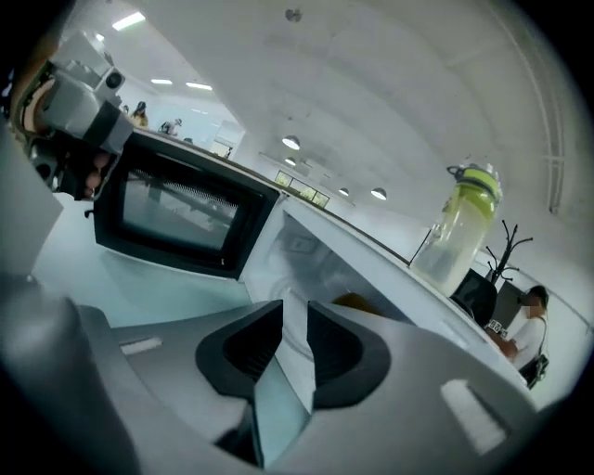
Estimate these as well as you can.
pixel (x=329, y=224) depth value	20.5 cm.
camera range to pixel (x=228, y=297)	28.3 cm.
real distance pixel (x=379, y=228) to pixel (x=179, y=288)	636.0 cm.
